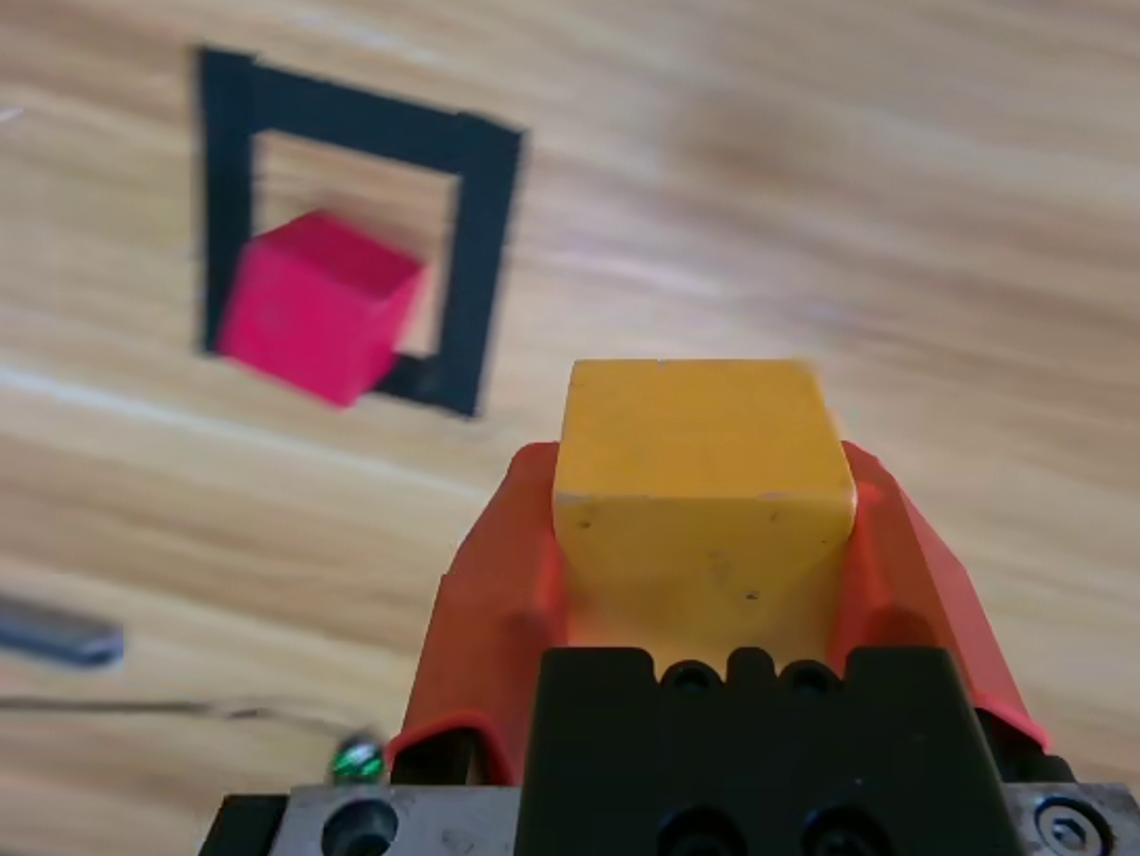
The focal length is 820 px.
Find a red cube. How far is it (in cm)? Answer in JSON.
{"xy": [320, 297], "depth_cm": 23.1}
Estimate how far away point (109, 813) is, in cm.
41.1
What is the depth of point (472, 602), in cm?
10.2
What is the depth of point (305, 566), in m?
0.33
